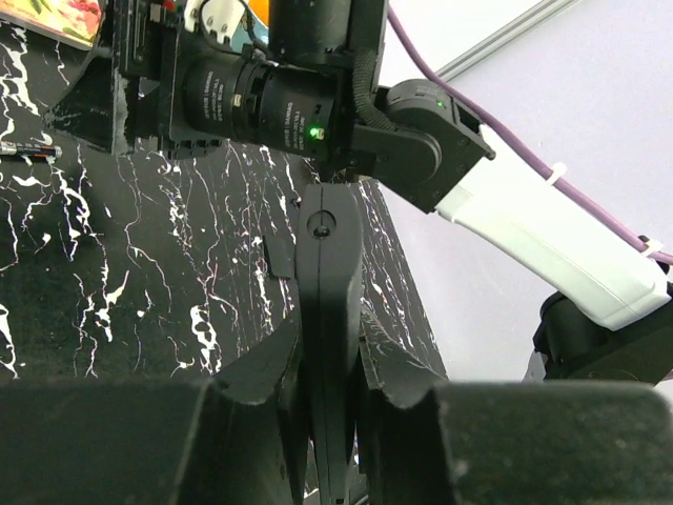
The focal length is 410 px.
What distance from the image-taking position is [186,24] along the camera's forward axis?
0.257 metres

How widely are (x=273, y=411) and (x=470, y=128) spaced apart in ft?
0.850

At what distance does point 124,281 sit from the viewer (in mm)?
345

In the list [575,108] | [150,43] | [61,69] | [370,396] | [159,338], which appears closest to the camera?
[370,396]

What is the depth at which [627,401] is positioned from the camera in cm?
3.3

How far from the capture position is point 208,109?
271mm

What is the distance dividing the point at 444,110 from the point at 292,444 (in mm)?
219

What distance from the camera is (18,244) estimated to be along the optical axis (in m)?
0.290

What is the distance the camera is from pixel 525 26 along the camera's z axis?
0.856 m

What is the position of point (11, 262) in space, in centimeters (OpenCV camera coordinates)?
(-22.7, 0.4, 28.2)

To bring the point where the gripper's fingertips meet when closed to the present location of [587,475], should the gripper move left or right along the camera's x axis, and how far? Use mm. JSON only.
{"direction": "right", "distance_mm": 20}

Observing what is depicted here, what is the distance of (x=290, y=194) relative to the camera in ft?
2.032

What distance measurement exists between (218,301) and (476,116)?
0.296 meters

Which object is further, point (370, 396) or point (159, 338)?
point (159, 338)

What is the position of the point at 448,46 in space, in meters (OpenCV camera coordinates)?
(0.242, -0.459, 0.891)

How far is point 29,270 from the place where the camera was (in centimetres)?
28.9

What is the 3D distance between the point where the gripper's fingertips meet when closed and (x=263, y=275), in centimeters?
35.6

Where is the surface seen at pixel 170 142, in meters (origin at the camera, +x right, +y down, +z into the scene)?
(-0.115, -0.078, 0.281)

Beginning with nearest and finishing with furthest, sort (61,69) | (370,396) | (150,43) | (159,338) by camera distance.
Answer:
(370,396)
(150,43)
(159,338)
(61,69)

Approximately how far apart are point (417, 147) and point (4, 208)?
294 millimetres

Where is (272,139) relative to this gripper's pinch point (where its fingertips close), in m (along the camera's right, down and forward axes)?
(-0.042, -0.097, 0.124)

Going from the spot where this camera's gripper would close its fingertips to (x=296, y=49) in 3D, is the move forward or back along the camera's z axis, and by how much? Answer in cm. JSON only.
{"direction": "forward", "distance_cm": 8.8}

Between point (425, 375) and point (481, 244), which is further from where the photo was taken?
point (481, 244)

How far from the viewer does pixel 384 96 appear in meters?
0.274

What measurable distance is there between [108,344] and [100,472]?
1.083 feet

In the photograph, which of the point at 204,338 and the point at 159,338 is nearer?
the point at 159,338

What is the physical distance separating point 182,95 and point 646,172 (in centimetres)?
80.5
